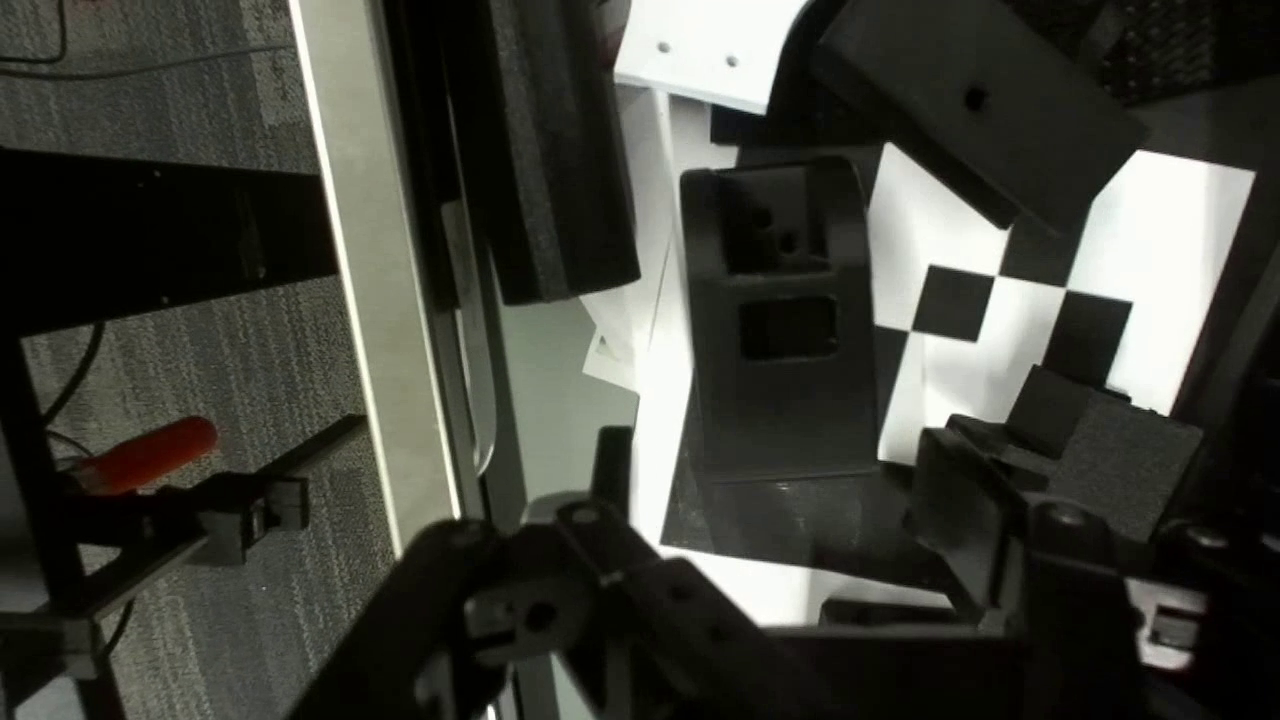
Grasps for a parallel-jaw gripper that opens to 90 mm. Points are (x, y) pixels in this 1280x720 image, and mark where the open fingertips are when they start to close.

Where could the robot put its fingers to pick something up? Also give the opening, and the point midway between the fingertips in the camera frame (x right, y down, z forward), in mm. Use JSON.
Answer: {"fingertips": [[651, 321], [891, 301]], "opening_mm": 67, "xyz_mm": [35, -15, 205]}

